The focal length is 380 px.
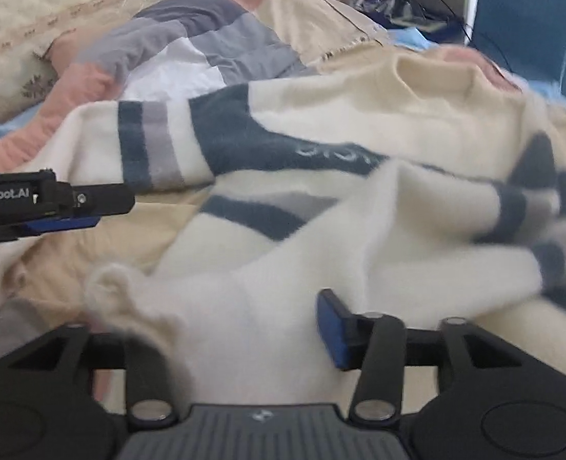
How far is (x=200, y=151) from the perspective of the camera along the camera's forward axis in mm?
418

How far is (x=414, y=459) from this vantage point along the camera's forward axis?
0.165 ft

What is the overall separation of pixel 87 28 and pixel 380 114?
2.087 ft

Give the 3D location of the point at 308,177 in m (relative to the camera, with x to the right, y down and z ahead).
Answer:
(0.025, -0.051, 0.367)

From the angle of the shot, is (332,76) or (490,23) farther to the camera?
(490,23)

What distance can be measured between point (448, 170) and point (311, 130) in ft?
0.57

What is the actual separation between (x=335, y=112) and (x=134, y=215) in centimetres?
29.0

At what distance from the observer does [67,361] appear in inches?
2.65

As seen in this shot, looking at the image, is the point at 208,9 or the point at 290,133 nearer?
the point at 290,133

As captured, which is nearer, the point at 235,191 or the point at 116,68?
the point at 235,191

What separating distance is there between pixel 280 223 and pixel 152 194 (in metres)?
0.17

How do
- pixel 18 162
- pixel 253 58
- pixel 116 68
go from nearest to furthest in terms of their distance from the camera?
pixel 18 162 < pixel 116 68 < pixel 253 58

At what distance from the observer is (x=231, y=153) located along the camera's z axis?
40.0cm

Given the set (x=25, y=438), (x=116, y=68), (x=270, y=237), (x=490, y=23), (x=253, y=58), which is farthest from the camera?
(x=490, y=23)

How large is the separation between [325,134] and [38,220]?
0.36m

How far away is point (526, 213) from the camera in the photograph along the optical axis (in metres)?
0.27

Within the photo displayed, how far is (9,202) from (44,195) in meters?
0.02

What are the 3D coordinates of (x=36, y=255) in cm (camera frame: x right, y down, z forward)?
(-26.1, 3.0, 34.4)

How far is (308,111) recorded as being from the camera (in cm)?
49.3

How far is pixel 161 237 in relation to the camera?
0.36 meters

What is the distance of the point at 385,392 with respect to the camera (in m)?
0.06

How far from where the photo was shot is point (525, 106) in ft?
1.41

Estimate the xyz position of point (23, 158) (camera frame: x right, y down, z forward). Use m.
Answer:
(-0.362, -0.097, 0.435)
